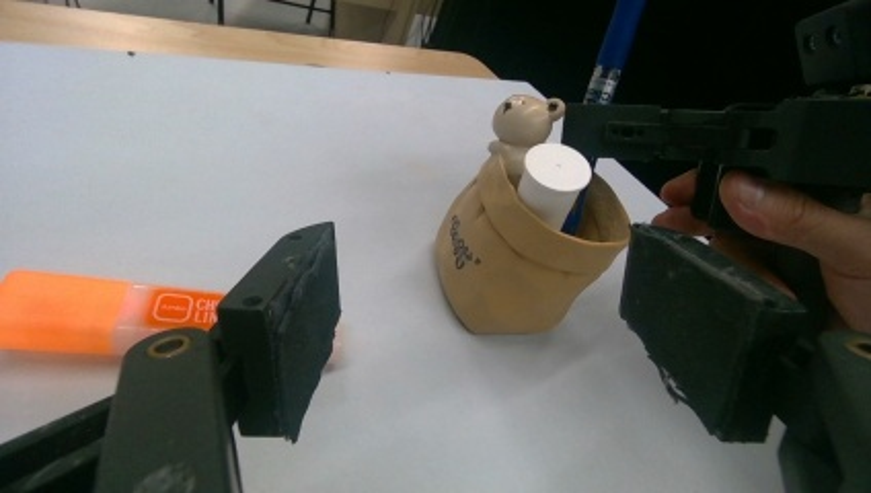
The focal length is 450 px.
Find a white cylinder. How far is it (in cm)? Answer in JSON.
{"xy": [555, 177], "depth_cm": 17.4}
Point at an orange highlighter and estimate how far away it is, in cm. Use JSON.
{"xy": [93, 313], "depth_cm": 15.1}
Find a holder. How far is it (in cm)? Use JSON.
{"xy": [514, 268], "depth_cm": 19.6}
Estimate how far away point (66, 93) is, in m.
0.245
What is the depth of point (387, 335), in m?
0.210
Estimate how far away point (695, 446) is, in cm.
22.9
